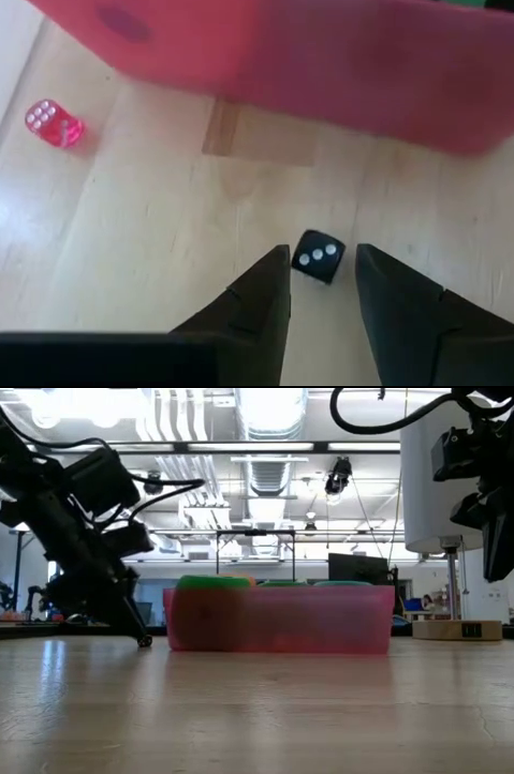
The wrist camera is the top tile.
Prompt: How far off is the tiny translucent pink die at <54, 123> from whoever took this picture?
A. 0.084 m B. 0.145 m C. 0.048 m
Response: B

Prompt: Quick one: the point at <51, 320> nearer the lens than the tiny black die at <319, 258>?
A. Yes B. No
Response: B

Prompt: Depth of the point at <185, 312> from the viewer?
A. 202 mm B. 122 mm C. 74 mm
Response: B

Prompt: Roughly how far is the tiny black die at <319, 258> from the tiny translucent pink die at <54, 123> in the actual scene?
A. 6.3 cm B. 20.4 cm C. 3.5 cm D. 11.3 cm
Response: D

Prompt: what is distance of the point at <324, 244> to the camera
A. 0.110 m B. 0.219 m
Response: A

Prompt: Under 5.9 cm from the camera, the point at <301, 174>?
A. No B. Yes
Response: A

